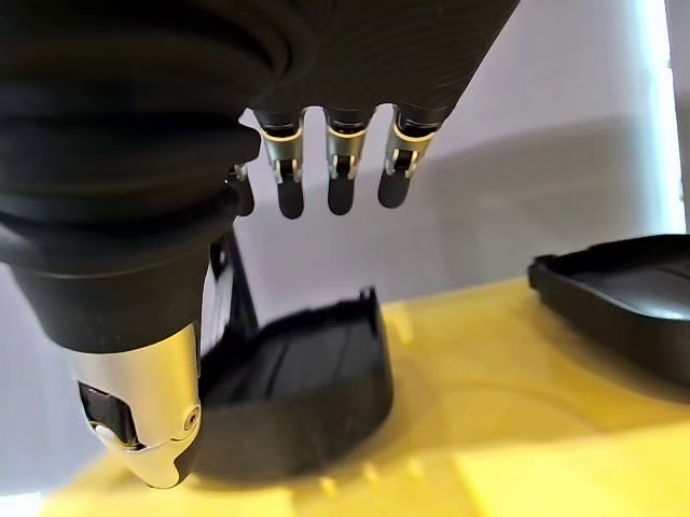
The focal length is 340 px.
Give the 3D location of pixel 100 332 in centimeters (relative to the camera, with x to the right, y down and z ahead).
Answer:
(-4.3, 1.1, 6.5)

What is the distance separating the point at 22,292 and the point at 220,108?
4.9 cm

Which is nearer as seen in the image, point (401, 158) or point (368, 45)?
point (368, 45)

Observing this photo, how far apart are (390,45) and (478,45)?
19mm

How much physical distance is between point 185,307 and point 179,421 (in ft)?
0.105

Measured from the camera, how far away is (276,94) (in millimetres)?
79

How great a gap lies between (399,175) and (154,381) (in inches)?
5.25

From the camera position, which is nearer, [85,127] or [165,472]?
[85,127]

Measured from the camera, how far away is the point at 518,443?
0.476 ft

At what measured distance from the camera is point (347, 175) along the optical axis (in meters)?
0.168

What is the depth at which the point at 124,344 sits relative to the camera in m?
0.068

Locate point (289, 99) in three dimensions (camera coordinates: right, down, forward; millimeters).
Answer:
(-9, -42, 81)

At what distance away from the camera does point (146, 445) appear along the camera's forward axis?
82 mm

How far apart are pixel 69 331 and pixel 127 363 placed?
0.012 m

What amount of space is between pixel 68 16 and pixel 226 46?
0.018 m

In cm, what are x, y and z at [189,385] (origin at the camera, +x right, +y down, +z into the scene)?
(-3.3, 2.6, 8.2)

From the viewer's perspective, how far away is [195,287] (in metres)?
0.071

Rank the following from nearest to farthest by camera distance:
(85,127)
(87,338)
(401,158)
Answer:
(85,127)
(87,338)
(401,158)

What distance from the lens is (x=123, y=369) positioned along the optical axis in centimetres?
7.1

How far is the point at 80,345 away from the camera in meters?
0.067

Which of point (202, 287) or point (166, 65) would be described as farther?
point (202, 287)

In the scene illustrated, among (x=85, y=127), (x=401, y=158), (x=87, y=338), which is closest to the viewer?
(x=85, y=127)

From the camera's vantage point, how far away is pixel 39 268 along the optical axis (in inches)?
1.99
